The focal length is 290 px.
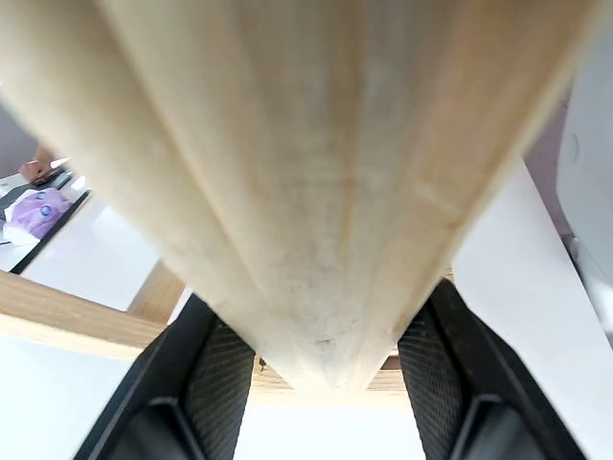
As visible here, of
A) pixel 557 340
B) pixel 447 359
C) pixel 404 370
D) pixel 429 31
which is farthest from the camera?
pixel 557 340

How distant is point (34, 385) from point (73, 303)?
1.194ft

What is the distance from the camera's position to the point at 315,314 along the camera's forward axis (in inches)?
2.54

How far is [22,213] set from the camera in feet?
2.047

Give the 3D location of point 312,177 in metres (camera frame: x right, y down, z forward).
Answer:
(-0.001, -0.010, 0.043)

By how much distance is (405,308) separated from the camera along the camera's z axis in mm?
66

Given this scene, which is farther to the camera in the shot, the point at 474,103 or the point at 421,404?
the point at 421,404

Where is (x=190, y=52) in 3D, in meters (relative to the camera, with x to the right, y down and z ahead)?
(-0.014, -0.022, 0.033)

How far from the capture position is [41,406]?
1.122 feet

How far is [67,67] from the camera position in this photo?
35mm

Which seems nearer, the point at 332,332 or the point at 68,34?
the point at 68,34

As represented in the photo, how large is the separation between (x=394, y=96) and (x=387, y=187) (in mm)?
13

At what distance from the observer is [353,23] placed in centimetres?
3.1

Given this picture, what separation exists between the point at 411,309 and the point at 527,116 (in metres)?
0.043

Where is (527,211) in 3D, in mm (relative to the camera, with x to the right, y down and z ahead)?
(219, -39, 303)

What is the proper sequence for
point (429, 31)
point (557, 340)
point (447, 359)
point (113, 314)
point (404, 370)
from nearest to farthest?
point (429, 31) < point (447, 359) < point (404, 370) < point (113, 314) < point (557, 340)

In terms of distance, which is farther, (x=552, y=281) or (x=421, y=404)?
(x=552, y=281)

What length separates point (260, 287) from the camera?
0.197 ft

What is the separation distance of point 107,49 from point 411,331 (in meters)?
0.076

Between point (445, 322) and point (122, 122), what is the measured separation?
6.7 cm

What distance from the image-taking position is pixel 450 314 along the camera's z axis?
0.064 meters

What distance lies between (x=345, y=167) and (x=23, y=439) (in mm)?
493

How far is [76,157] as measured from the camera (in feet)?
0.138
